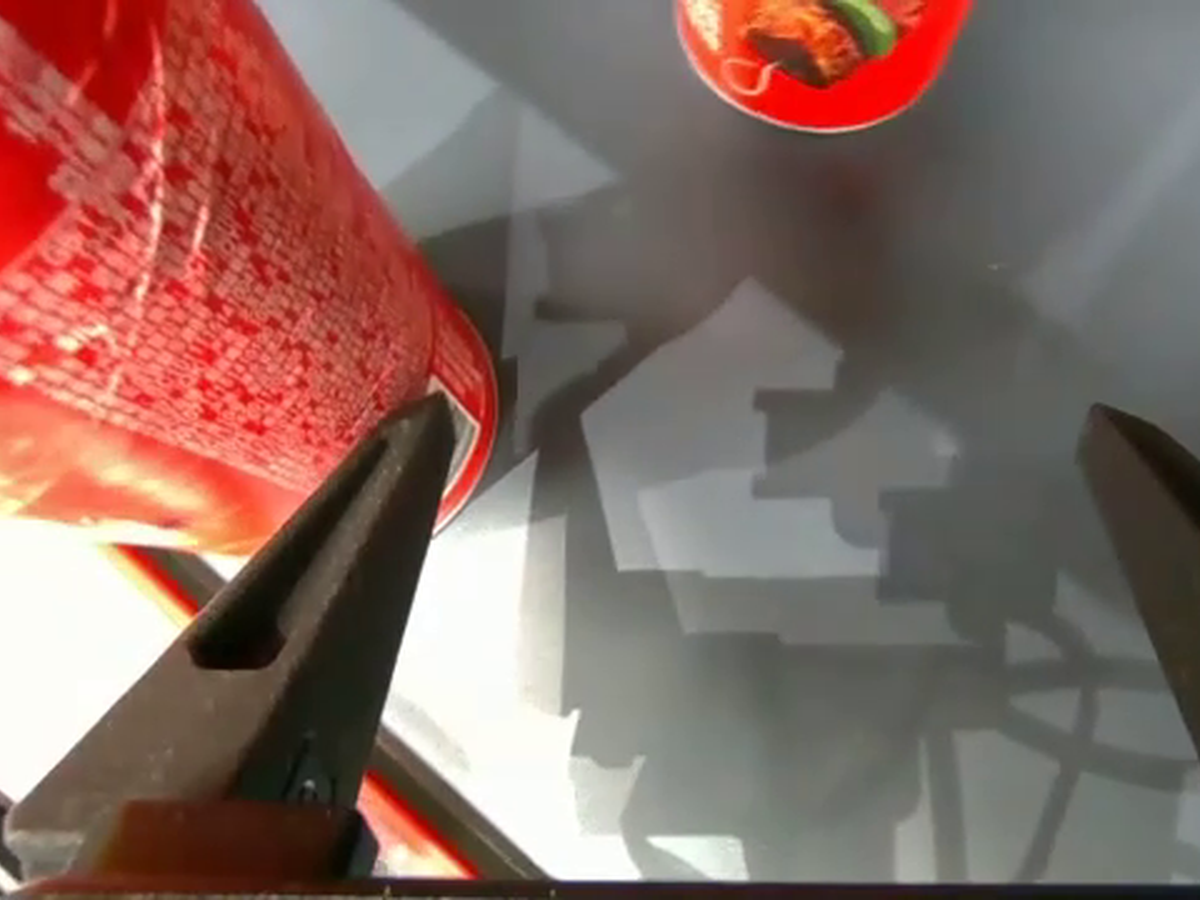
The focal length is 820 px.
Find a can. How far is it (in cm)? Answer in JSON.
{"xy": [821, 63], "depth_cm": 18.5}
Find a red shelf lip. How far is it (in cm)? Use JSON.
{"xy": [393, 816], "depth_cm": 16.8}
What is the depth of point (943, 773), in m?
0.179
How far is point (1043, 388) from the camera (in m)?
0.203
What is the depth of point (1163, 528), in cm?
9.8
